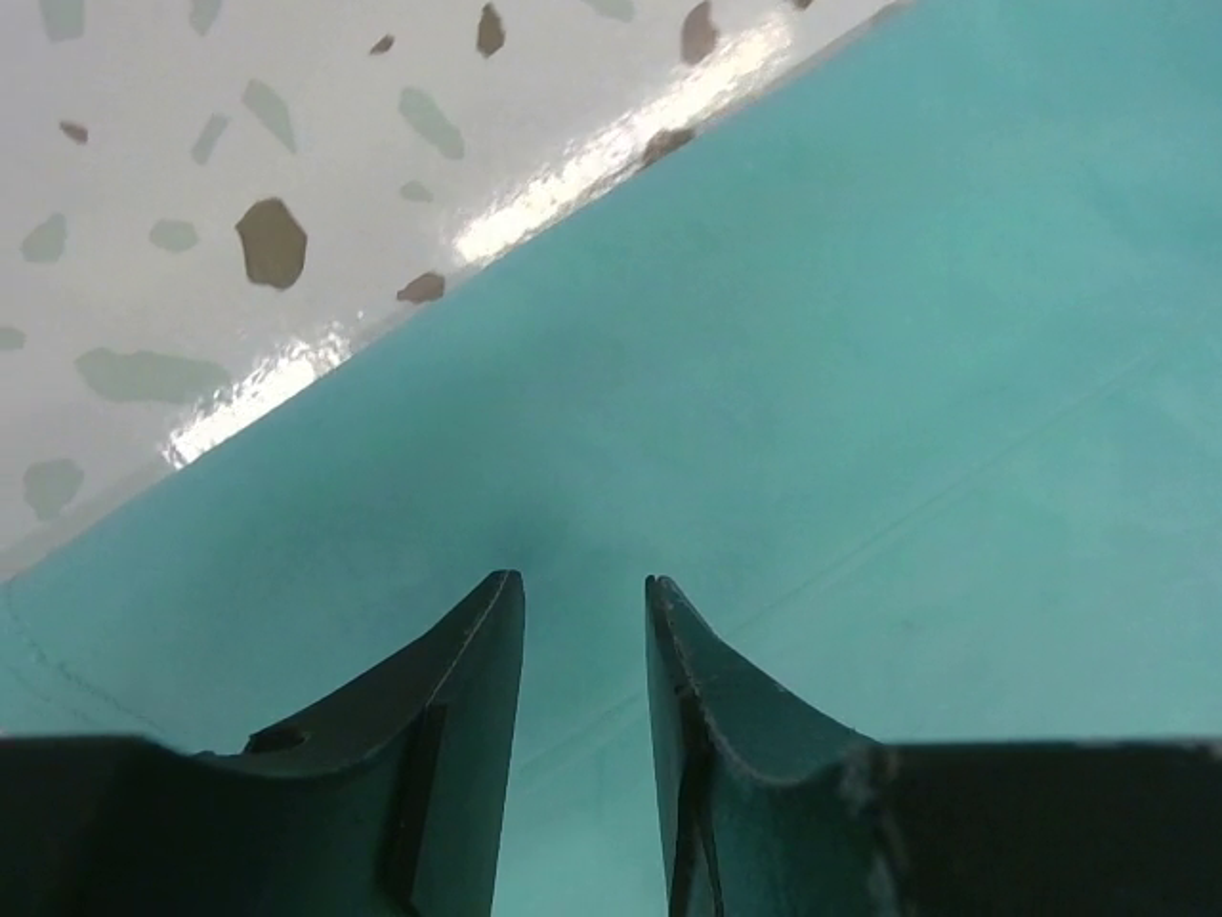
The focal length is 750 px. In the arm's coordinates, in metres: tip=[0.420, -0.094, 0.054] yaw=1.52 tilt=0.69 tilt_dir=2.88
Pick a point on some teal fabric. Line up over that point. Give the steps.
Teal fabric: pixel (867, 373)
Spot straight below the gripper: (561, 533)
Gap right in the picture ≈ 0.082 m
Gap up in the picture ≈ 0.039 m
Picture right, in the arm's axes = (cos(yaw), sin(yaw)) = (cos(1.52), sin(1.52)) = (0.051, 0.999)
Picture up, in the arm's axes = (-sin(yaw), cos(yaw)) = (-0.999, 0.051)
Move = gap right × picture right + gap up × picture up = 0.082 × (0.051, 0.999) + 0.039 × (-0.999, 0.051) = (-0.035, 0.084) m
Target = tip + move = (0.420, -0.094) + (-0.035, 0.084) = (0.385, -0.010) m
Distance to move = √((-0.035)² + 0.084²) = 0.091 m
Lined up before moving (within 0.02 m)? 0.091 ≥ 0.02, so no
